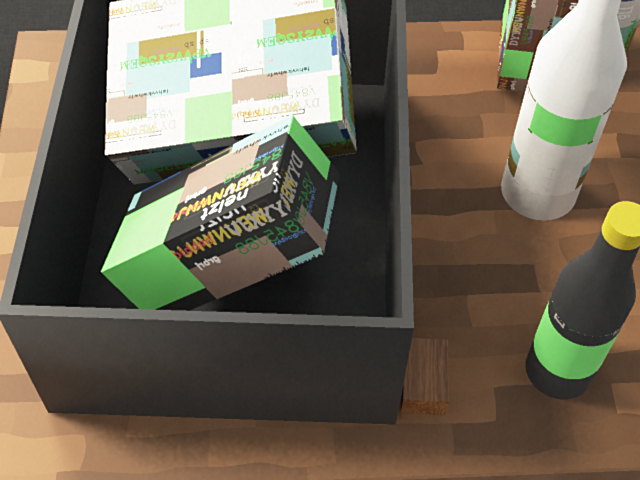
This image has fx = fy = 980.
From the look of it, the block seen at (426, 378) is 0.841 meters from the camera.
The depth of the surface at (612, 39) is 0.797 meters.
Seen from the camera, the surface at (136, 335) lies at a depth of 0.728 meters.
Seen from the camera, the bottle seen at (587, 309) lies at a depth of 0.745 meters.
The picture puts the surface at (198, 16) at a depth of 0.856 meters.
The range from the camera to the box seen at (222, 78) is 0.828 meters.
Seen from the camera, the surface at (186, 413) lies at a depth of 0.841 meters.
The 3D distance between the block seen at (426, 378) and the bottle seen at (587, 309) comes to 0.161 meters.
